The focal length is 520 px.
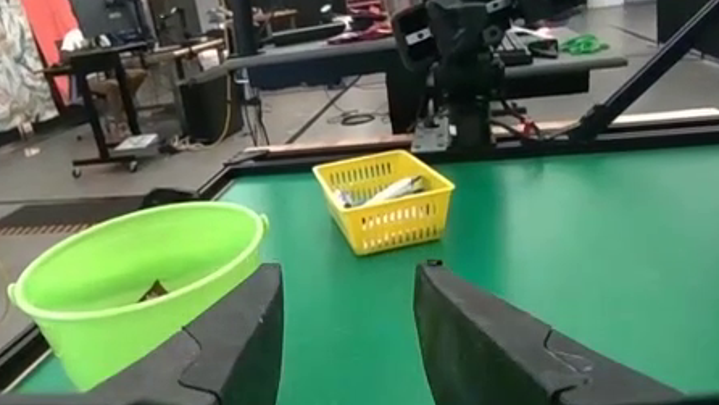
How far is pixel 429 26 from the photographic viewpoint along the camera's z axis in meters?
0.549

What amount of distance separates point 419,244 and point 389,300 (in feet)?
0.333

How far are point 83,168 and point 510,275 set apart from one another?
15.647ft

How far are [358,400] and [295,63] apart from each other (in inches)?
34.73

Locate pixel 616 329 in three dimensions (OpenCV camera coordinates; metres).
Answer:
(0.174, 0.087, 0.376)

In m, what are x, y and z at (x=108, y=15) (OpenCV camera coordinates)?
(-1.967, -1.470, 3.873)

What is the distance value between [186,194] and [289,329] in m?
0.343

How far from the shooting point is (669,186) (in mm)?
586

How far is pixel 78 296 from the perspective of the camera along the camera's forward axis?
334mm

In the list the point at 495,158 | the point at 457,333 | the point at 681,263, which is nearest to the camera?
the point at 457,333

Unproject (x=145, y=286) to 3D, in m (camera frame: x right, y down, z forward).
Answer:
(-0.159, 0.062, 0.374)

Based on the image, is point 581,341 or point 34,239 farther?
point 34,239

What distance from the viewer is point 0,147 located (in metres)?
5.593

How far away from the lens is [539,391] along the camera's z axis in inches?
2.48

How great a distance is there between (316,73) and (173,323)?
908 mm

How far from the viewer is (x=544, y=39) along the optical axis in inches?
43.63

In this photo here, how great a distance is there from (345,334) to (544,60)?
835mm

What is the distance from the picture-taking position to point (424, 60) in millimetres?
557

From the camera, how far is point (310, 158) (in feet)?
2.623

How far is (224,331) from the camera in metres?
0.073

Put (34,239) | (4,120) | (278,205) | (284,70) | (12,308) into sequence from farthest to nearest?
(4,120) > (34,239) > (12,308) > (284,70) > (278,205)

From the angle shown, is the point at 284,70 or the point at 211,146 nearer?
the point at 284,70

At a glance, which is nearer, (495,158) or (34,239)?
(495,158)
